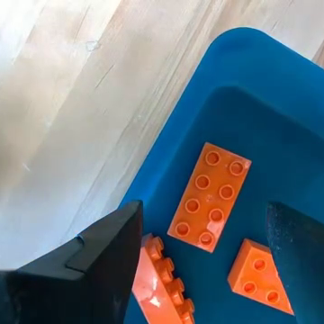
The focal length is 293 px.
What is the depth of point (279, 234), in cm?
9.4
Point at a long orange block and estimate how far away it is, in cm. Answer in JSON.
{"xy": [210, 195], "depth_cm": 18.3}
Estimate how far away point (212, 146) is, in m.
0.182
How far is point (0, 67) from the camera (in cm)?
20.0
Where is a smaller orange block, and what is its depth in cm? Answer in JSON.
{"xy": [257, 276], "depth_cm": 18.5}
